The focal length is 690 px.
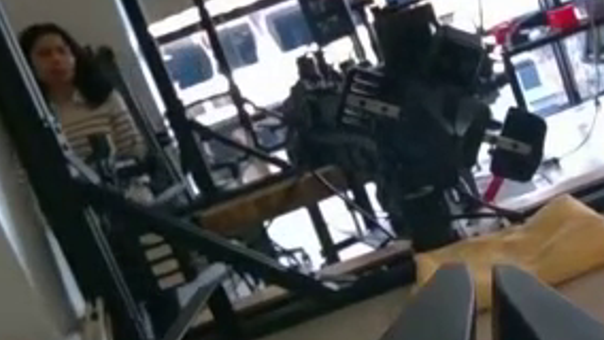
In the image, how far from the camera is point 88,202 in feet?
2.57

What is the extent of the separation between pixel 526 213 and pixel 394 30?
29.7cm

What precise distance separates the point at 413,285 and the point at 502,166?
0.677 ft

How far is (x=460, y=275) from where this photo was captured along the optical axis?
0.10 m

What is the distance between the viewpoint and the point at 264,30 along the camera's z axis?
483.4cm

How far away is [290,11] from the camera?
188.38 inches

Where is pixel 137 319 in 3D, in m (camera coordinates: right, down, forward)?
(-0.181, 0.170, 0.828)

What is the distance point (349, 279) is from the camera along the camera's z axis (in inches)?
31.64

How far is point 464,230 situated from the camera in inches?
30.60

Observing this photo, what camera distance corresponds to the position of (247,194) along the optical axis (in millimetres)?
1981

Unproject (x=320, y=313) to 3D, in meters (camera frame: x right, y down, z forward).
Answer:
(0.023, 0.164, 0.799)

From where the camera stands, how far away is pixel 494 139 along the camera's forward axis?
620 mm

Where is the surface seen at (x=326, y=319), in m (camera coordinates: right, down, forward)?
(0.029, 0.165, 0.769)

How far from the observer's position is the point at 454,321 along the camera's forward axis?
79mm

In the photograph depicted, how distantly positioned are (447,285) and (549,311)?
0.01 meters
